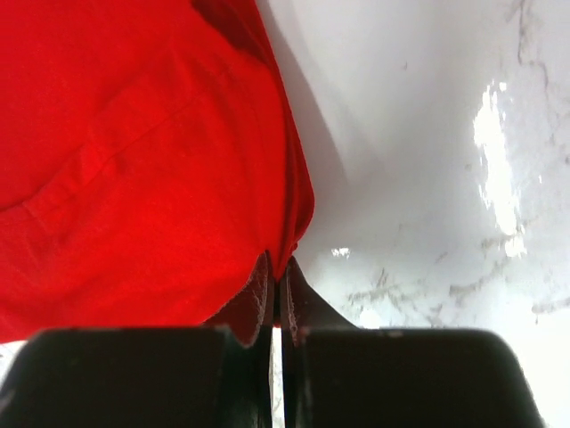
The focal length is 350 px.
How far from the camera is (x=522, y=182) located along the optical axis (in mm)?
111

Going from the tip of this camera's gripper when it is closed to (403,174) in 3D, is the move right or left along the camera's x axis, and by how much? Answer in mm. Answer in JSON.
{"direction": "right", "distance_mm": 45}

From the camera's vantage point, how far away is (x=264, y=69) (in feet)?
0.393

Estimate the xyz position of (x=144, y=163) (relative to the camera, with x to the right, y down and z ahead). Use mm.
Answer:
(-62, -23, 155)

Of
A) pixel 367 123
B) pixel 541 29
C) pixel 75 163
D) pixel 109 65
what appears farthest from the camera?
pixel 75 163

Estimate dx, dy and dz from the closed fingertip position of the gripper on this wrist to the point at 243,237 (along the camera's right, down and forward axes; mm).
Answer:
(-16, -11, 5)

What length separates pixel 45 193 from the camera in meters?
0.189

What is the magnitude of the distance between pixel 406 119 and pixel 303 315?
0.239ft

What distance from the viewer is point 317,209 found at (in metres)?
0.143

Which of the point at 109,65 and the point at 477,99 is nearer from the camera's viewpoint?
the point at 477,99

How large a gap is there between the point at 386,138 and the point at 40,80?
15.5 centimetres

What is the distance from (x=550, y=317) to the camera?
128 mm

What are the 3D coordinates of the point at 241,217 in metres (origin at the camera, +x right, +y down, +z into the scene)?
(-0.018, 0.001, 0.150)

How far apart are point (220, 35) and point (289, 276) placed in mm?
86

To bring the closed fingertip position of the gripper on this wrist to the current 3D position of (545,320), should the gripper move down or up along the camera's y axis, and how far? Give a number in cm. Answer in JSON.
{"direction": "down", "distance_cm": 1.9}

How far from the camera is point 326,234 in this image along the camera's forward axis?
0.147 metres

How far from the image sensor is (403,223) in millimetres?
132

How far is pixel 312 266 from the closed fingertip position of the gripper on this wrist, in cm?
1.7

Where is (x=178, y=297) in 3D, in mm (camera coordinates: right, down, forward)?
(-55, 43, 183)

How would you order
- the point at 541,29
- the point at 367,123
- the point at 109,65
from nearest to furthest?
the point at 541,29 < the point at 367,123 < the point at 109,65

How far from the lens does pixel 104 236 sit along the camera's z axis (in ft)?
0.598

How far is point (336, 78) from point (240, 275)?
3.74 inches

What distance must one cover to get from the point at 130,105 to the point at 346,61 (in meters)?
0.091

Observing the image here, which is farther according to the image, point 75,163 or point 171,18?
point 75,163

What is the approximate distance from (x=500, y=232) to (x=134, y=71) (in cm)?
15.1

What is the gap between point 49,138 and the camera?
172 mm

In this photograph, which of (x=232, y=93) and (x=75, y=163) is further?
(x=75, y=163)
